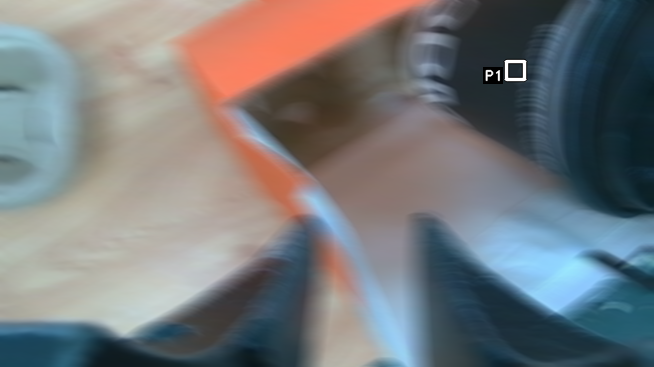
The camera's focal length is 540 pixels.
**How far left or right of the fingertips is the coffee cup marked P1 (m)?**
0.047 m to the right.

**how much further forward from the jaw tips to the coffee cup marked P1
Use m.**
0.053 m.

